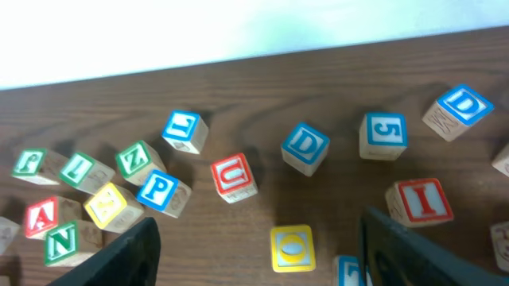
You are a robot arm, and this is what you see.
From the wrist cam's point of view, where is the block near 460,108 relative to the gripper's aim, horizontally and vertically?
For a straight-on approach to the block near 460,108, shift the end effector 6.6 inches right and 0.4 inches up.
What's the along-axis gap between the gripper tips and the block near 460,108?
The remaining forward travel before the fingers are even with the block near 460,108 is 5.0 inches.
